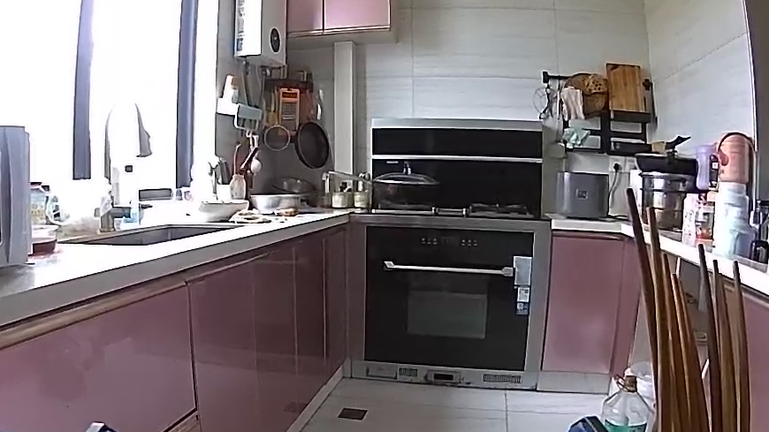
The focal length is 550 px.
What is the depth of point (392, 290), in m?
2.49
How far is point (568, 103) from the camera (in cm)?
259.4
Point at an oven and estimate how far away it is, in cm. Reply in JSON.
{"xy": [453, 292], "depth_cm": 242.4}
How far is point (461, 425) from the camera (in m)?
2.08
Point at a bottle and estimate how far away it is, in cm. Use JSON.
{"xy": [626, 412], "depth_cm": 159.8}
